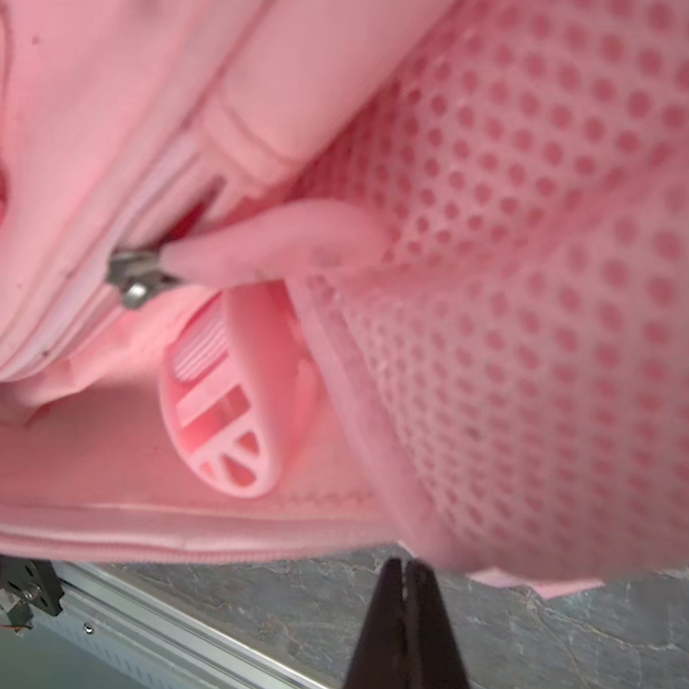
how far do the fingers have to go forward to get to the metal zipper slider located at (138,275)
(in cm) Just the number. 0.5
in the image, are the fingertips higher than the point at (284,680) yes
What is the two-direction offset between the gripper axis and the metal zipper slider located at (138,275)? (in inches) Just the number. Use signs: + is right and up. -1.6, 2.4
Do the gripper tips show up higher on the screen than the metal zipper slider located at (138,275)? no
